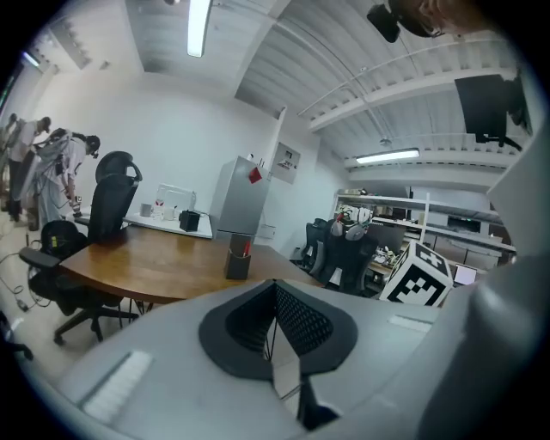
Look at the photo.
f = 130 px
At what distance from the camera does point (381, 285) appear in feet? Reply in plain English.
Point (381, 285) sits about 6.7 feet away.
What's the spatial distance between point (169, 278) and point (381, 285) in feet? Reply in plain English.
Around 10.8 feet, point to point.
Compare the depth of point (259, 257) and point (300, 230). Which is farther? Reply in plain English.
I think point (300, 230).
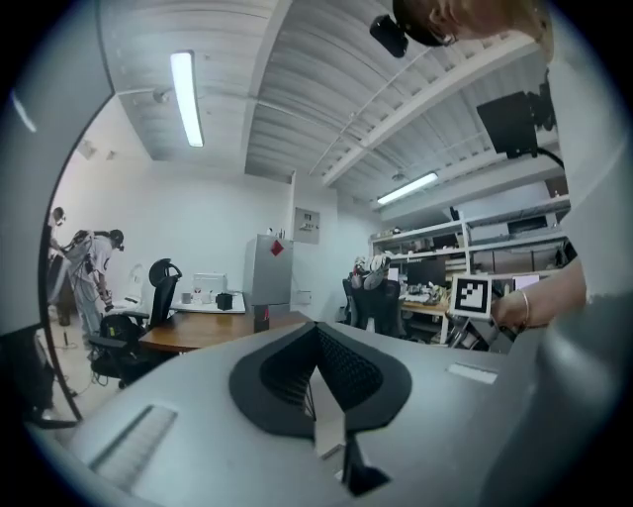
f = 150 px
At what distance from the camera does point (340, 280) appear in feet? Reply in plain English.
Point (340, 280) sits about 9.6 feet away.
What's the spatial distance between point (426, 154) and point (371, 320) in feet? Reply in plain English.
Around 8.9 feet, point to point.
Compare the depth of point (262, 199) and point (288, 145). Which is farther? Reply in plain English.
I think point (262, 199).
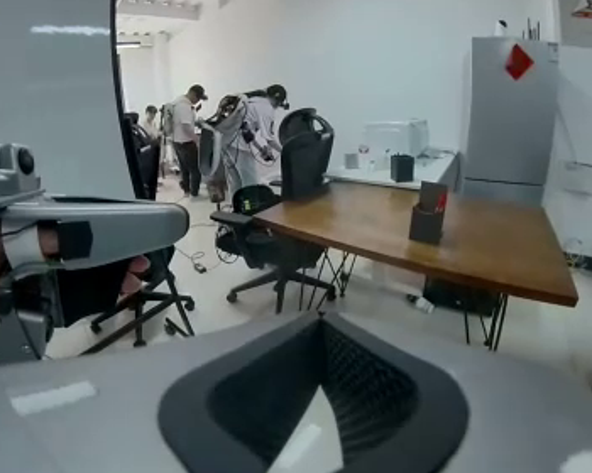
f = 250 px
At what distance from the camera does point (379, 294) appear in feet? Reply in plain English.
Point (379, 294) sits about 5.2 feet away.
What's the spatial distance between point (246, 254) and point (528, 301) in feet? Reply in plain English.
Around 5.6 feet, point to point.
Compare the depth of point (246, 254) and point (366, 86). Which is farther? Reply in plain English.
I think point (366, 86).
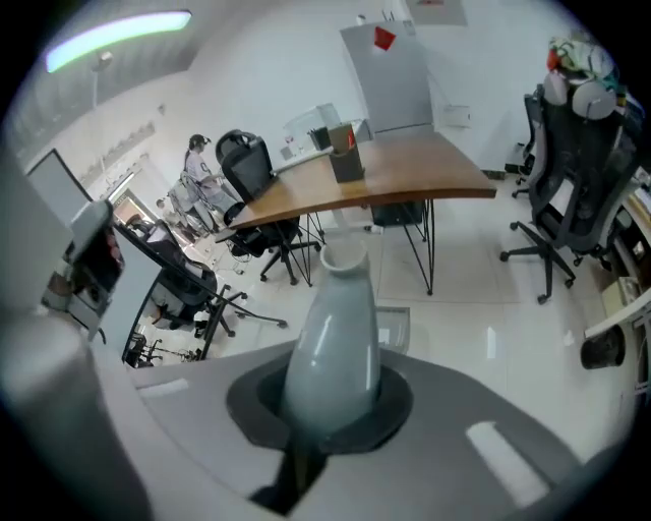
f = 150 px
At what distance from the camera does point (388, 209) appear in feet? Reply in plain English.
Point (388, 209) sits about 3.9 feet away.
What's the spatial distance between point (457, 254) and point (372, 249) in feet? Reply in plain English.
Around 2.1 feet, point to point.
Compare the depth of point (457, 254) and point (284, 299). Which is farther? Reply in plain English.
I think point (284, 299).
